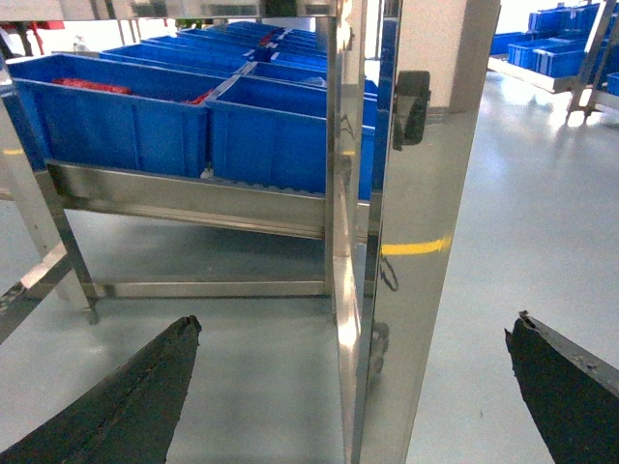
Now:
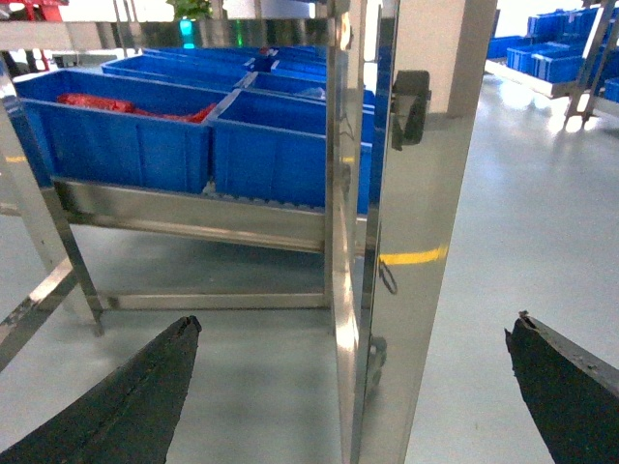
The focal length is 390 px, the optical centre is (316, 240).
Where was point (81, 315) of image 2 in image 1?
[75, 302]
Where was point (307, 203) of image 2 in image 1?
[307, 188]
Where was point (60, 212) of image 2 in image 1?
[54, 196]
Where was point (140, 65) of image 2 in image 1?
[138, 53]
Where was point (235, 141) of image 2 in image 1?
[234, 124]
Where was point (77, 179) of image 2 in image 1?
[72, 162]
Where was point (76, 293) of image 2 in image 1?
[70, 279]
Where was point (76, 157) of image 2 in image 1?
[71, 139]
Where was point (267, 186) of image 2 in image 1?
[267, 170]
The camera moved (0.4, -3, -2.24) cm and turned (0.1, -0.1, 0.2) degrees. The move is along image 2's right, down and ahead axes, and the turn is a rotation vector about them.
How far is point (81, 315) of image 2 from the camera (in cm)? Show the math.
Same point in image 1: (75, 302)
Lens distortion: small
With the camera's turn undone = (75, 302) rotated by (-0.1, 0.1, -0.2) degrees = (76, 303)
Disparity in y = 303 - 315 = -12 px
Pixels from centre = 303 - 240 = 63 px
Depth = (focal length * move down - pixels from centre * move ahead) / disparity = (390 * (-3) - 63 * (-2.24)) / (-12) = (-1170 - (-141.12)) / (-12) = -1028.88 / (-12) = 85.7 cm
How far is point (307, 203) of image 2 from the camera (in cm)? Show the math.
Same point in image 1: (307, 188)
Lens distortion: small
With the camera's turn undone = (307, 188) rotated by (-0.1, 0.1, -0.2) degrees = (308, 189)
Disparity in y = 189 - 203 = -14 px
Pixels from centre = 189 - 240 = -51 px
Depth = (focal length * move down - pixels from centre * move ahead) / disparity = (390 * (-3) - (-51) * (-2.24)) / (-14) = (-1170 - 114.24) / (-14) = -1284.24 / (-14) = 91.7 cm
